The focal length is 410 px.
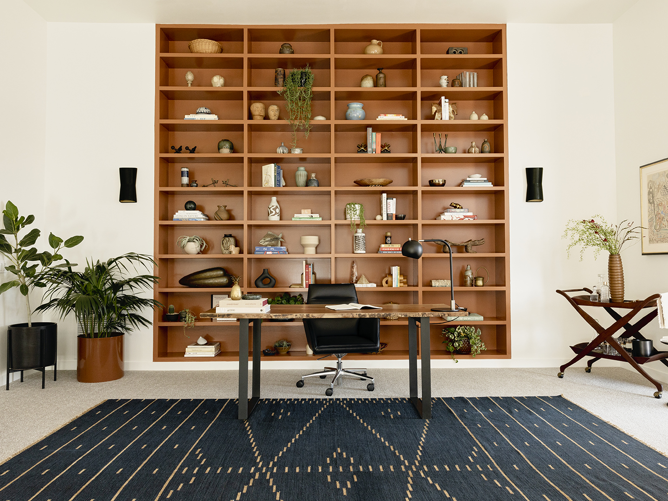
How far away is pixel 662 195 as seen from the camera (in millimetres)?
3777

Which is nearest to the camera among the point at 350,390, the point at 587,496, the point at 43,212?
the point at 587,496

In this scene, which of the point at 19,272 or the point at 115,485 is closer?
the point at 115,485

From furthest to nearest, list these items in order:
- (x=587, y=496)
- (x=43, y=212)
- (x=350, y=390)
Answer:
(x=43, y=212)
(x=350, y=390)
(x=587, y=496)

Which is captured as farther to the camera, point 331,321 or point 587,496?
point 331,321

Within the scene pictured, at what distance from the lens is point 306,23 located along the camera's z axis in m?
4.38

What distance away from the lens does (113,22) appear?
439 centimetres

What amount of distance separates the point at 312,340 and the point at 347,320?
574mm

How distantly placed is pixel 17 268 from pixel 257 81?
305 cm

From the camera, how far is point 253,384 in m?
3.26

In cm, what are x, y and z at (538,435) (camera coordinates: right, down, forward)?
(129, 116, 258)

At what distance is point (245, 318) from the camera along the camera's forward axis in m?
2.88

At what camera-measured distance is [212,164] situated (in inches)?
184

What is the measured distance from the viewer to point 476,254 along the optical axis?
4332mm

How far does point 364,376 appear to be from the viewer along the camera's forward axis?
3600 millimetres

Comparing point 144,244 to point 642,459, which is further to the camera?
point 144,244

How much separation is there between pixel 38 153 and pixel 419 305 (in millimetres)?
4108

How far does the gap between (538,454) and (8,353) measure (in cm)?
419

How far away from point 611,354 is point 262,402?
3.07 metres

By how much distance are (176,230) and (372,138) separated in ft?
7.90

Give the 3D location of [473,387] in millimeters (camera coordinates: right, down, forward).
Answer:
(1230, 1205, 3617)

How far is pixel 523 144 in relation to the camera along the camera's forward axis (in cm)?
445

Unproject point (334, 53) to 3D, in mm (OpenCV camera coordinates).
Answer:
(8, -2197, 4578)
